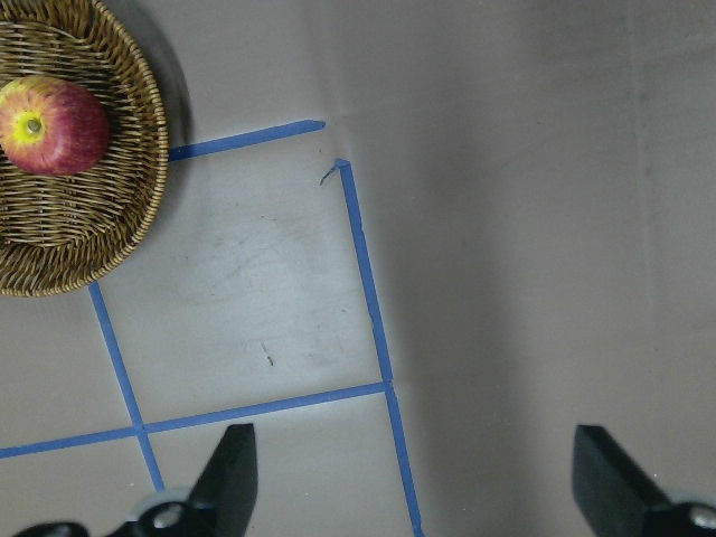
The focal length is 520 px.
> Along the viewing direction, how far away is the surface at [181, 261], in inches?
17.4 inches
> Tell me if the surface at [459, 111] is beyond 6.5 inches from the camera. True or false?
true
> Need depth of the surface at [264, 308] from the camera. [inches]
17.7 inches
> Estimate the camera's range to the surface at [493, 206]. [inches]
16.8 inches
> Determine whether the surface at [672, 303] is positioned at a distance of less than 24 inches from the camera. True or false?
true
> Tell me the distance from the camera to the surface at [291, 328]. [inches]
17.8 inches
